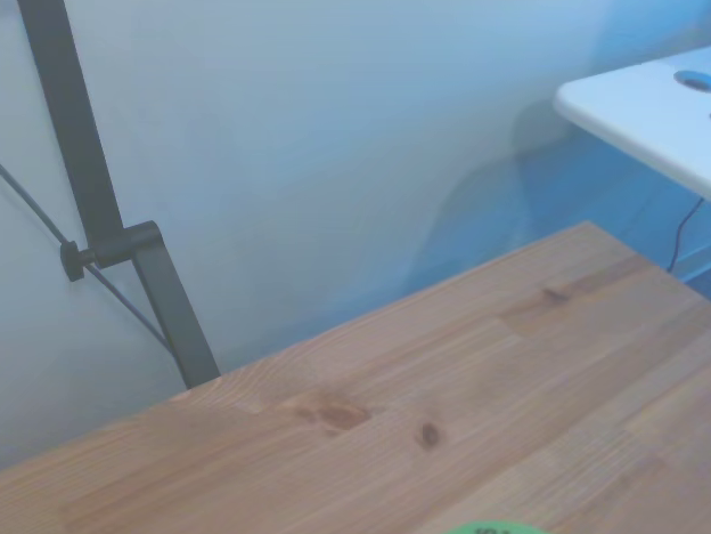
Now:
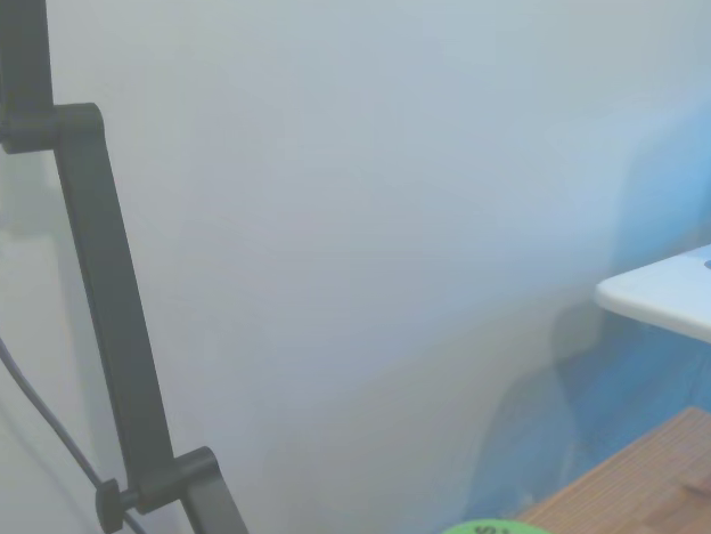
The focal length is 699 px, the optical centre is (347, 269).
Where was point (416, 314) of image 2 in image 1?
[372, 97]
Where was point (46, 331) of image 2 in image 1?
[11, 84]
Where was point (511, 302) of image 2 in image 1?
[472, 94]
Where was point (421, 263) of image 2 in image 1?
[381, 49]
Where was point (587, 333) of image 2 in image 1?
[549, 128]
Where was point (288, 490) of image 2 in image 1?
[237, 234]
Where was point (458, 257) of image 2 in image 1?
[422, 46]
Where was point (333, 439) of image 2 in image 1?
[280, 199]
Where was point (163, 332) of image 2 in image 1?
[119, 94]
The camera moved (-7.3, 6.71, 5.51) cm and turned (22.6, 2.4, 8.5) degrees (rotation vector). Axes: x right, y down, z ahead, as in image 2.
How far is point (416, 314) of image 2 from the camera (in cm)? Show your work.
Match in image 1: (372, 97)
Lens distortion: small
With the camera's turn undone = (372, 97) rotated by (-22.6, -2.4, -8.5) degrees = (337, 376)
Shift in x = 337 - 416 = -79 px
Pixels from centre = 337 - 347 = -10 px
Depth = (focal length * move right - pixels from centre * move ahead) / shift = (699 * (-7.3) - (-10) * 5.51) / (-79) = (-5102.7 - (-55.1)) / (-79) = -5047.6 / (-79) = 63.9 cm
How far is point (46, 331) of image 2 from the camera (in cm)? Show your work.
Match in image 1: (11, 84)
Lens distortion: small
With the camera's turn undone = (11, 84) rotated by (-22.6, -2.4, -8.5) degrees = (-25, 417)
Shift in y = 417 - 331 = 86 px
Pixels from centre = 417 - 269 = 148 px
Depth = (focal length * move down - pixels from centre * move ahead) / shift = (699 * 6.71 - 148 * 5.51) / 86 = (4690.29 - 815.48) / 86 = 3874.81 / 86 = 45.1 cm
